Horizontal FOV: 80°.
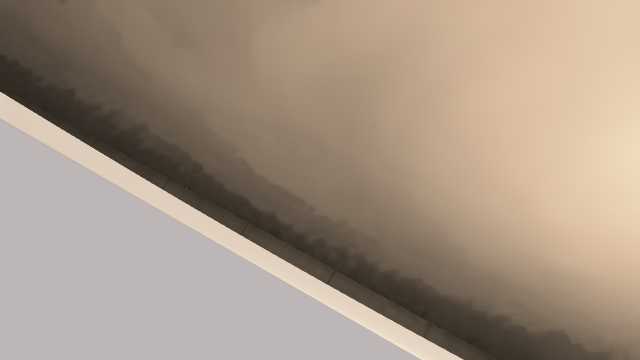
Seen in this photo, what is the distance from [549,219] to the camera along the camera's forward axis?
1.405 feet

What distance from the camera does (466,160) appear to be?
406 millimetres

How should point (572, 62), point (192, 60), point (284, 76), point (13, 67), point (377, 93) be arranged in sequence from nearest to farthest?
point (572, 62) → point (377, 93) → point (284, 76) → point (192, 60) → point (13, 67)

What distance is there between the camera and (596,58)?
228 millimetres

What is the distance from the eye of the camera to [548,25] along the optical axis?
0.738 feet

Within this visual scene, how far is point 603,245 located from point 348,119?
315 mm

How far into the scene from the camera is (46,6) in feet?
2.151

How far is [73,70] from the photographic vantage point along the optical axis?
1005 millimetres

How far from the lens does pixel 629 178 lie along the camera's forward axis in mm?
305

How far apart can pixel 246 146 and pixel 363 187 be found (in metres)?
0.286

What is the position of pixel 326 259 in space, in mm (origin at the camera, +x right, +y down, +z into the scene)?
(33, 408, 1960)

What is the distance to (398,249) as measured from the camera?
36.87 inches

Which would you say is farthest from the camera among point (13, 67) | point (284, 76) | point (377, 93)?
point (13, 67)

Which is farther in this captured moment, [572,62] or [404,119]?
[404,119]

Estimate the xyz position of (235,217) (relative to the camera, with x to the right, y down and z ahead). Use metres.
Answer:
(-0.520, 0.231, 2.349)

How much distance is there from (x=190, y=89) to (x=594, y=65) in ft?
1.919

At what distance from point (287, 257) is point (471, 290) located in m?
1.457

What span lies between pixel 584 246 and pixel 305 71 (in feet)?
1.239

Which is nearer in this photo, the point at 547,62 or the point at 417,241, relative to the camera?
the point at 547,62

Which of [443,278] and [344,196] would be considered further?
[443,278]

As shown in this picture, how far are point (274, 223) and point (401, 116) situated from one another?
1389 millimetres

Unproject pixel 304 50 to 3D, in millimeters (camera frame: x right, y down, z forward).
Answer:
(-15, -128, 377)

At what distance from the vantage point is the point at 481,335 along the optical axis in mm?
1546
